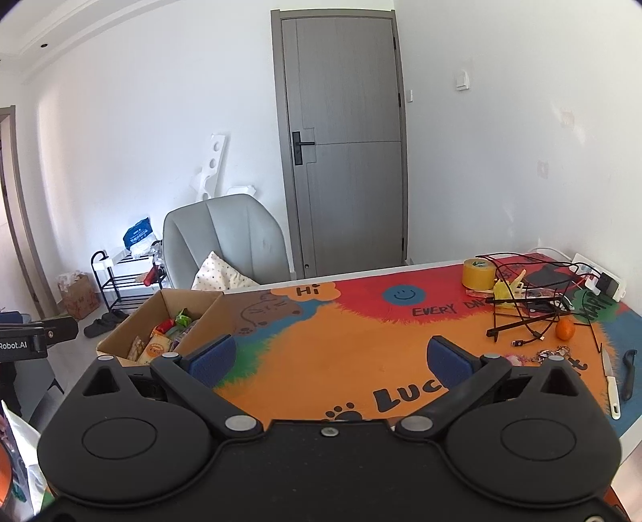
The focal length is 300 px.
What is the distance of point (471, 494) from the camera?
0.114ft

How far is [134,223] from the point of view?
190.5 centimetres

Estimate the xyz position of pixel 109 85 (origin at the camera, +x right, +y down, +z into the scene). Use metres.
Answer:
(-1.626, -1.325, 1.455)

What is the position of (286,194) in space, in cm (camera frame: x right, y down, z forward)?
(-29.4, -47.0, 197.4)

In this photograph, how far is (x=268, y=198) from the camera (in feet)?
6.474

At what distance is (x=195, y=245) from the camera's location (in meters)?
0.985

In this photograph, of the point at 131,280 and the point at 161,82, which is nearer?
the point at 161,82

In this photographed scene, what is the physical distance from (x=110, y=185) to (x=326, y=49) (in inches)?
72.20

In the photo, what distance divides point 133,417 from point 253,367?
432 mm

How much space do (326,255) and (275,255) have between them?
3.636 ft

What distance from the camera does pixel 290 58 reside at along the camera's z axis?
161.6 cm

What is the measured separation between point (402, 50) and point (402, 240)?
4.626ft

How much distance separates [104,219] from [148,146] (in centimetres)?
69.7

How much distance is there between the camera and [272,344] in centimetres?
50.7

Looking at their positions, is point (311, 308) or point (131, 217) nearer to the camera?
point (311, 308)

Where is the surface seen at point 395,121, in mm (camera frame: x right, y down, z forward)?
(450, -986, 1862)

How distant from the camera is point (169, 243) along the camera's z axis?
89.8 centimetres

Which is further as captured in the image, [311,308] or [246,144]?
[246,144]

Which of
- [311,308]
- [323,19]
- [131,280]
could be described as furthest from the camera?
[131,280]

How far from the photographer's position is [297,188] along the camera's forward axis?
6.483ft

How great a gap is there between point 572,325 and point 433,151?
136.9 centimetres

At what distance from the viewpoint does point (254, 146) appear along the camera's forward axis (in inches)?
71.75

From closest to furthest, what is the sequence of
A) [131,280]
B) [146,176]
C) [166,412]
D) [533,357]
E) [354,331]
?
[166,412], [533,357], [354,331], [146,176], [131,280]
